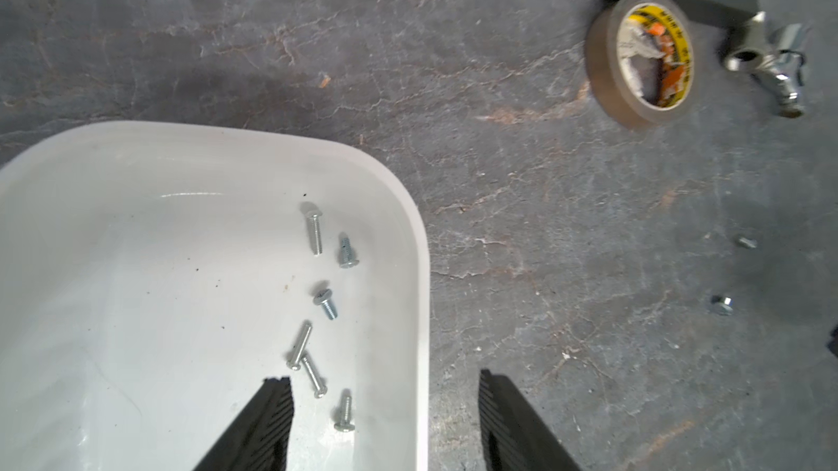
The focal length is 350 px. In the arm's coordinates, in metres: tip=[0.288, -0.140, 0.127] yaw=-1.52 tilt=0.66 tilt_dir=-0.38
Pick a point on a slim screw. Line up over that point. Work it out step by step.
Slim screw: pixel (314, 214)
Where the gripper would land: (320, 321)
Gap right in the picture ≈ -0.004 m
Gap up in the picture ≈ 0.056 m
Picture right, in the arm's axes = (cos(yaw), sin(yaw)) = (cos(-1.52), sin(-1.52)) = (0.051, -0.999)
Picture up, in the arm's axes = (-sin(yaw), cos(yaw)) = (0.999, 0.051)
Move = gap right × picture right + gap up × picture up = -0.004 × (0.051, -0.999) + 0.056 × (0.999, 0.051) = (0.056, 0.007) m
New position = tip + move = (0.288, -0.140) + (0.056, 0.007) = (0.344, -0.133) m
Distance to move = √(0.056² + 0.007²) = 0.056 m
Already lined up (within 0.02 m)? 0.056 ≥ 0.02, so no
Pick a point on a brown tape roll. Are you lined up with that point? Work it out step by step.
Brown tape roll: pixel (644, 19)
Where the gripper would land: (320, 321)
Gap right in the picture ≈ 0.251 m
Gap up in the picture ≈ 0.206 m
Picture right, in the arm's axes = (cos(yaw), sin(yaw)) = (cos(-1.52), sin(-1.52)) = (0.051, -0.999)
Picture up, in the arm's axes = (-sin(yaw), cos(yaw)) = (0.999, 0.051)
Move = gap right × picture right + gap up × picture up = 0.251 × (0.051, -0.999) + 0.206 × (0.999, 0.051) = (0.219, -0.240) m
New position = tip + move = (0.288, -0.140) + (0.219, -0.240) = (0.507, -0.380) m
Distance to move = √(0.219² + (-0.240)²) = 0.325 m
Lined up (within 0.02 m)? 0.325 ≥ 0.02, so no
